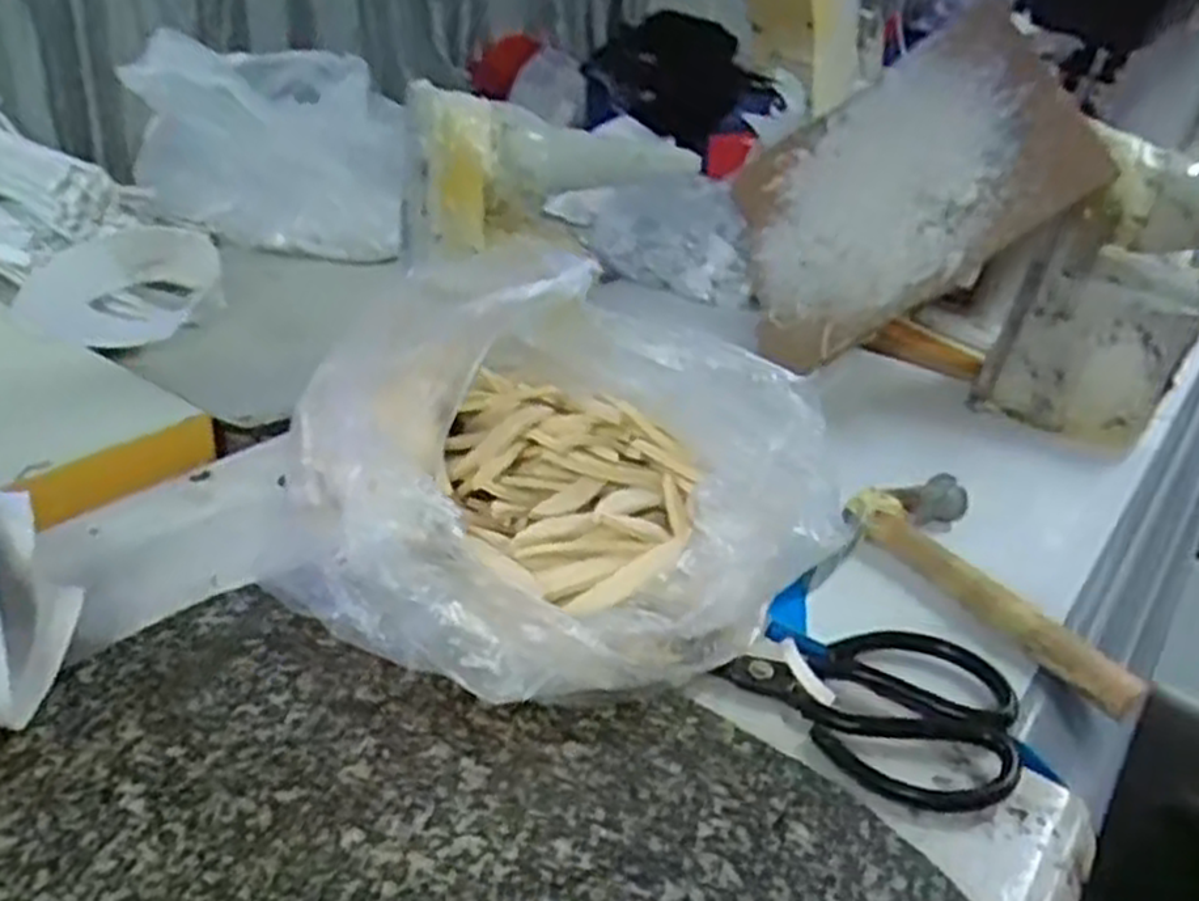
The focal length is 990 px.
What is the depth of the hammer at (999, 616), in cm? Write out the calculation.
Opposite edges: (853, 498), (1137, 707)
Physical span across the line of sight ≈ 19.3 cm
Apparent span = √((1137 − 853)² + (707 − 498)²) = 353 px
Distance from the camera = focal length × physical span ÷ apparent span = 990 × 19.3 ÷ 353 = 54.1 cm
